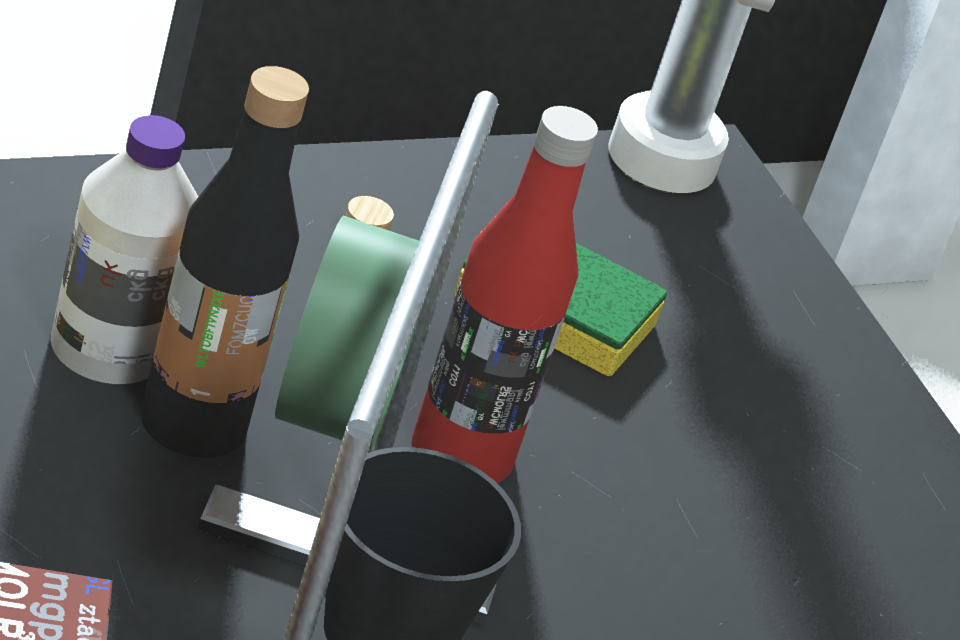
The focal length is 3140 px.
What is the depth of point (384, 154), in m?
1.982
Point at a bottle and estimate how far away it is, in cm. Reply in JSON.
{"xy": [509, 307], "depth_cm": 167.5}
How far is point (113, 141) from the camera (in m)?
2.990
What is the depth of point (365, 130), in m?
2.984
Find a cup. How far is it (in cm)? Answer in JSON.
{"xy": [421, 535], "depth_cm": 143.3}
